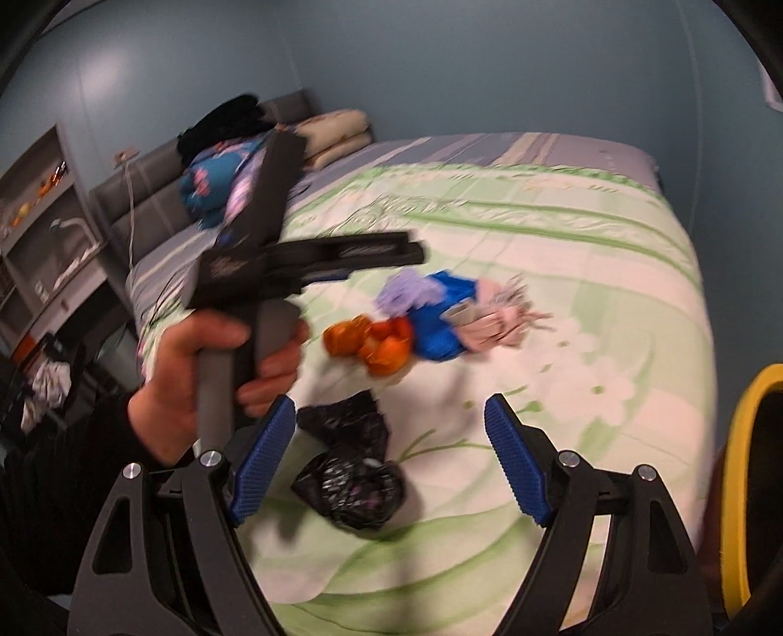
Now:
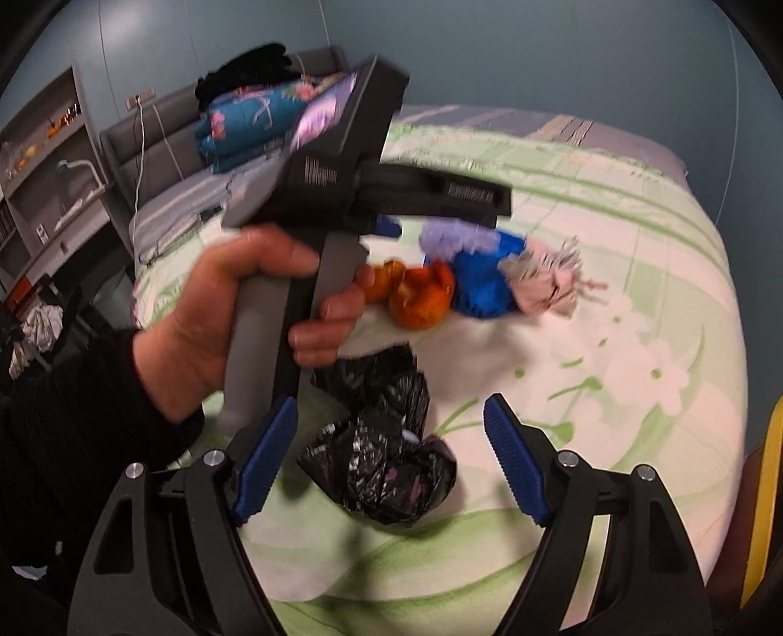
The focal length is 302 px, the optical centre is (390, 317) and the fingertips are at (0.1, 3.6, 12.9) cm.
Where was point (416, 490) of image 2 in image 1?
[374, 501]
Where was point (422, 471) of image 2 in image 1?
[380, 488]
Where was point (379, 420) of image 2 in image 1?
[346, 451]
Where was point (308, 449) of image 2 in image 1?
[298, 477]
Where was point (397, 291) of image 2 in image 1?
[364, 344]
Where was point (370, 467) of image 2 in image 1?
[340, 486]
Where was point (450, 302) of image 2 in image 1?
[411, 349]
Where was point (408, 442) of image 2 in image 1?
[370, 467]
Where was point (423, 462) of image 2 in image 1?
[379, 480]
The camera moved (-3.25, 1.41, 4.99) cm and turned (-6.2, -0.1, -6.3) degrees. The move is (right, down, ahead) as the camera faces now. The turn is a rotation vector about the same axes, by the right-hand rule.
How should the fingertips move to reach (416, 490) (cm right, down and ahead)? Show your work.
Same point in image 1: (374, 501)
Lens distortion: too large to triangulate
Depth by eye ≈ 12.0 cm
Right of the camera ≈ 1.2 cm
Down from the camera ≈ 7.8 cm
From the fingertips = (right, down, depth) - fingertips = (1.2, 7.8, 12.0) - (0.1, 3.6, 12.9) = (1.1, 4.2, -0.9) cm
Would closing now pinch that exact spot? no
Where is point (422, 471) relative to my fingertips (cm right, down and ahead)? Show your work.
Same point in image 1: (380, 488)
Lens distortion: too large to triangulate
Depth by eye ≈ 12.6 cm
Right of the camera ≈ 1.4 cm
Down from the camera ≈ 7.1 cm
From the fingertips = (right, down, depth) - fingertips = (1.4, 7.1, 12.6) - (0.1, 3.6, 12.9) = (1.3, 3.5, -0.3) cm
Would closing now pinch that exact spot? no
